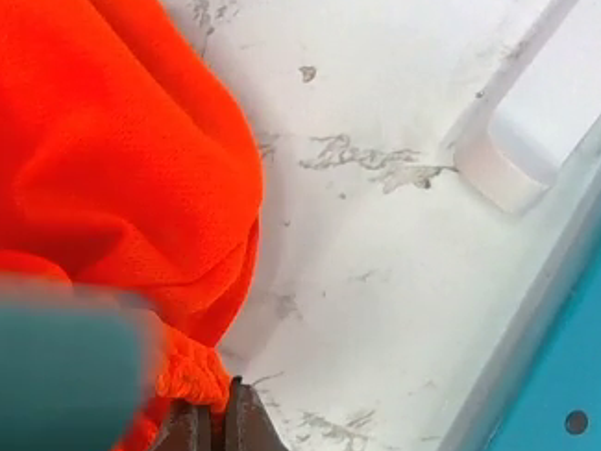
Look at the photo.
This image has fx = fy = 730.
Q: I'm trying to figure out if the spot at pixel (429,21) or the spot at pixel (180,426) is closer to the camera. Which?
A: the spot at pixel (180,426)
Q: What is the depth value of the spot at pixel (307,65)?
A: 24.6 cm
Q: Q: distance between the spot at pixel (307,65) and the spot at pixel (600,50)?
A: 9.2 cm
Q: Which one's further back, the spot at pixel (600,50) or the spot at pixel (237,176)?
A: the spot at pixel (600,50)
Q: Quick one: depth of the spot at pixel (265,135)?
A: 24.3 cm
Q: Tell me if the spot at pixel (213,396) is nearer to the camera than 22 cm. Answer yes or no.
A: yes
